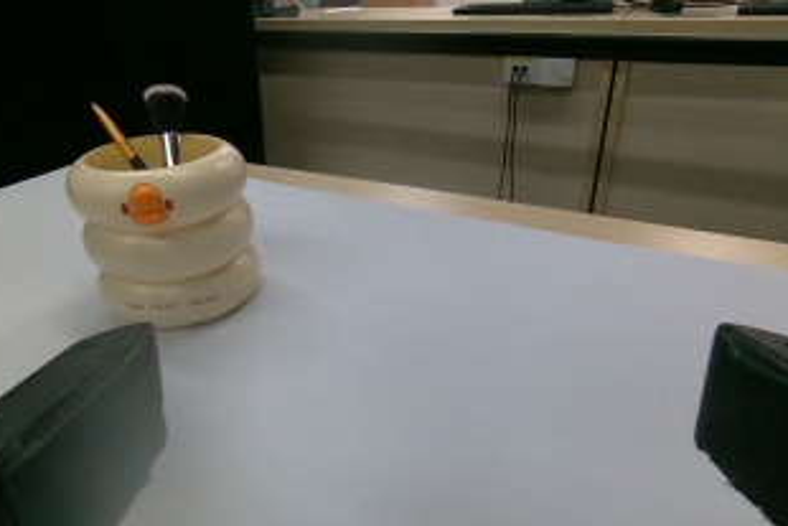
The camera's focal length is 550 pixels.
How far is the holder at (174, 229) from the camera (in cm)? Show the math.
Physical size ≈ 9.8 cm
Opposite edges: (85, 244), (253, 218)
Apparent size = √((253 − 85)² + (244 − 218)²) = 170 px
Distance from the camera = focal length × physical size / apparent size = 550 × 9.8 / 170 = 31.7 cm
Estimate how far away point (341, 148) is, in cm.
177.2
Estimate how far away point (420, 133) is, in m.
1.633
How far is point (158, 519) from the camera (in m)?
0.222
